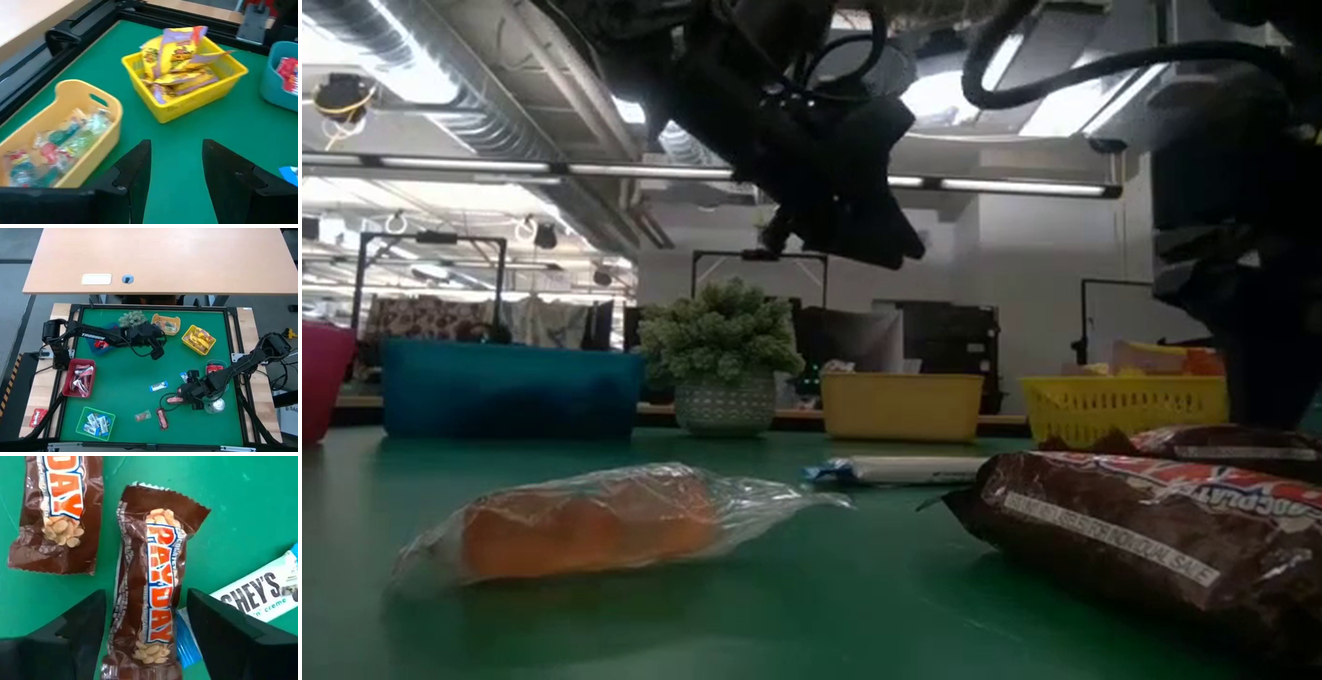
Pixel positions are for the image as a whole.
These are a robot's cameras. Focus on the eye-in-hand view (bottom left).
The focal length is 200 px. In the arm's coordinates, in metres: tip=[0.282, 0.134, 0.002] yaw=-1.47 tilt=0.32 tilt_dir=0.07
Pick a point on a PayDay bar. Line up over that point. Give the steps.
PayDay bar: at (147, 577)
Where the gripper would land: (145, 601)
Offset right in the image ≈ -0.001 m
Offset up in the image ≈ 0.015 m
Image right, in the arm's axes = (cos(yaw), sin(yaw)) = (cos(-1.47), sin(-1.47)) = (0.101, -0.995)
Image up, in the arm's axes = (-sin(yaw), cos(yaw)) = (0.995, 0.101)
Move = offset right × image right + offset up × image up = -0.001 × (0.101, -0.995) + 0.015 × (0.995, 0.101) = (0.015, 0.003) m
New position = tip + move = (0.282, 0.134) + (0.015, 0.003) = (0.297, 0.137) m
Length of the move = √(0.015² + 0.003²) = 0.015 m
Lined up to begin with (within 0.02 m)? 0.015 < 0.02, so yes
